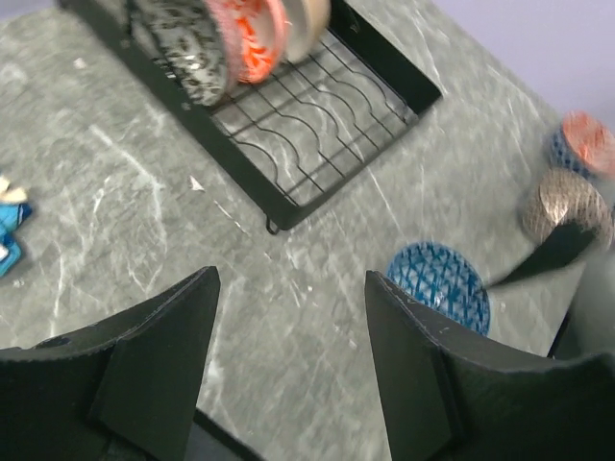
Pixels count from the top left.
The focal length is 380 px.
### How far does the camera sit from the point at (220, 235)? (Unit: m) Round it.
Roughly 0.38 meters.

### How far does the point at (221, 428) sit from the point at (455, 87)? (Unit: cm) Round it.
approx 59 centimeters

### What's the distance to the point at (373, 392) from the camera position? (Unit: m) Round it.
Its depth is about 0.36 meters.

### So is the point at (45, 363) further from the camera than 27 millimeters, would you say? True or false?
True.

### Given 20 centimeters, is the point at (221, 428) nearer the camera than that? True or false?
False.

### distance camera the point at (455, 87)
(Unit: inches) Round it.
Its depth is about 24 inches.

